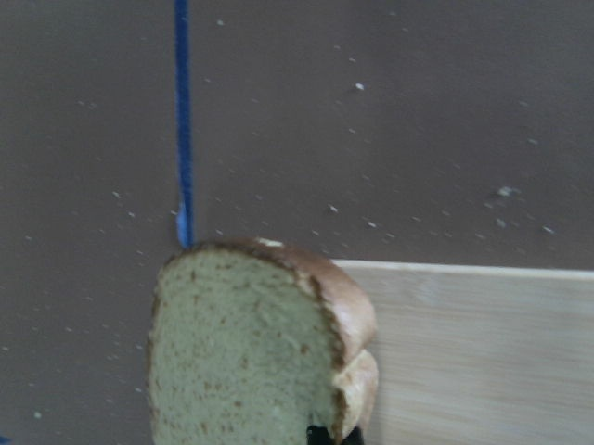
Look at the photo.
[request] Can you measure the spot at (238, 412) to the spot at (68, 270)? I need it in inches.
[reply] 8.4in.
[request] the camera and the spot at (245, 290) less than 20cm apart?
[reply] Yep.
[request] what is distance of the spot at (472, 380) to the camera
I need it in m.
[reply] 0.188m.
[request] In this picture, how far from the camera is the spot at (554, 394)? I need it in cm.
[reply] 17.5cm.
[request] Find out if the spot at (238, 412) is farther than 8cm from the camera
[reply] Yep.
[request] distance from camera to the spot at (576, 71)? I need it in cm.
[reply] 18.3cm.
